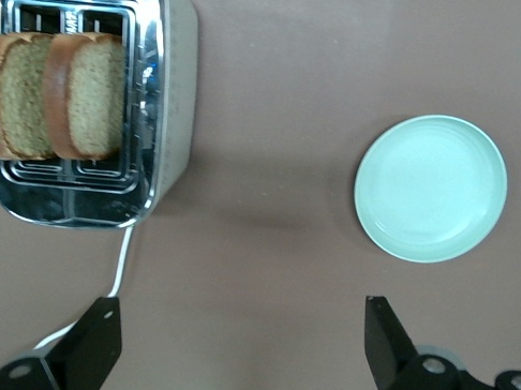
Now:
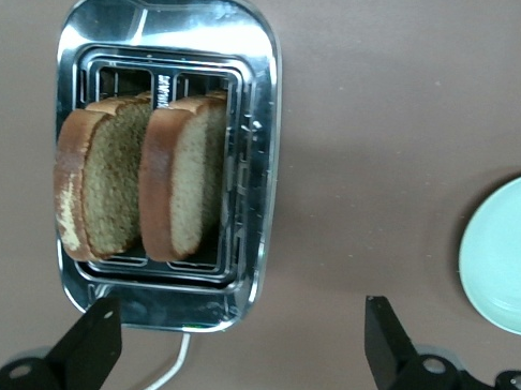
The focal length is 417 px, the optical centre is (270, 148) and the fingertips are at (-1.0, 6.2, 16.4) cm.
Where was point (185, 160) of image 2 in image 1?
[84, 76]
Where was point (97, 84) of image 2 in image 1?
[16, 18]
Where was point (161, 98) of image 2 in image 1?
[70, 30]
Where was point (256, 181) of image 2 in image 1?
[148, 99]
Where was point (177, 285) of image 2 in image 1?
[86, 187]
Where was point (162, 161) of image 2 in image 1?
[60, 70]
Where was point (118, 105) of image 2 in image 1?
[34, 35]
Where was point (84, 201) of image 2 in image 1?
out of view
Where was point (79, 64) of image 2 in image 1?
[2, 2]
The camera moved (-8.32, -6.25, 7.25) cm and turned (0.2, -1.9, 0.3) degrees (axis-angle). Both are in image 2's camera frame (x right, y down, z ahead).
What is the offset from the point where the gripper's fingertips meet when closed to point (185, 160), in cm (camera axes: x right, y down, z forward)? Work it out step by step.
In image 1: (84, 76)
Lens distortion: small
Without the rotation = (84, 76) rotated by (-0.2, 1.9, -0.3) degrees = (100, 79)
Shift in x = 100 - 185 = -85 px
Pixels from centre = 100 - 270 = -170 px
Depth = (focal length * move right - pixels from centre * move ahead) / shift = (417 * (-8.32) - (-170) * 7.25) / (-85) = (-3469.44 - (-1232.5)) / (-85) = -2236.94 / (-85) = 26.3 cm
Right of the camera = (x - centre x) * depth / focal length = (185 - 270) * 26.3 / 417 = -5.4 cm
Down from the camera = (y - centre y) * depth / focal length = (160 - 148) * 26.3 / 417 = 0.8 cm
From the fingertips = (right, down, depth) - fingertips = (-5.4, 0.8, 26.3) - (-1.0, 6.2, 16.4) = (-4.4, -5.4, 9.9) cm
Between the fingers? no
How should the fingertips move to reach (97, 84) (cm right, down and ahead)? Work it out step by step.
In image 1: (16, 18)
Lens distortion: small
Without the rotation = (16, 18) rotated by (-0.2, 1.9, -0.3) degrees = (34, 23)
Shift in x = 34 - 97 = -63 px
Pixels from centre = 34 - 270 = -236 px
Depth = (focal length * move right - pixels from centre * move ahead) / shift = (417 * (-8.32) - (-236) * 7.25) / (-63) = (-3469.44 - (-1711)) / (-63) = -1758.44 / (-63) = 27.9 cm
Right of the camera = (x - centre x) * depth / focal length = (97 - 270) * 27.9 / 417 = -11.6 cm
Down from the camera = (y - centre y) * depth / focal length = (84 - 148) * 27.9 / 417 = -4.3 cm
From the fingertips = (right, down, depth) - fingertips = (-11.6, -4.3, 27.9) - (-1.0, 6.2, 16.4) = (-10.6, -10.5, 11.5) cm
Between the fingers? no
